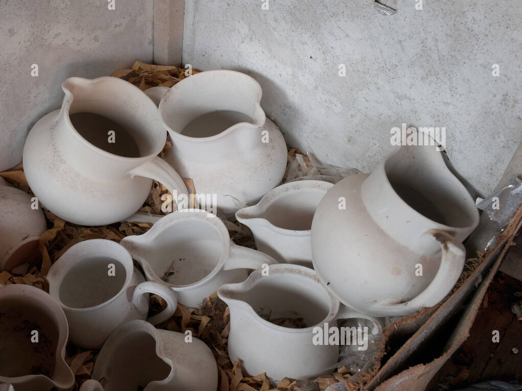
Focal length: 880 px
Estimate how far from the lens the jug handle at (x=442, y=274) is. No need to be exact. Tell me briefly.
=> Around 77 cm.
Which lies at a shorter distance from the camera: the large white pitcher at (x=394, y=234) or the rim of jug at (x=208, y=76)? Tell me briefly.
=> The large white pitcher is closer.
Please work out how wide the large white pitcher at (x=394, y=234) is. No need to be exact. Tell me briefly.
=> I'd say 16 cm.
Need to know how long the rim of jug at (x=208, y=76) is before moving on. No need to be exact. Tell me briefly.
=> It comes to about 12 cm.
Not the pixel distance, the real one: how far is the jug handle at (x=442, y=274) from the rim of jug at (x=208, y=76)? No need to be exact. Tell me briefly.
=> It's about 39 cm.
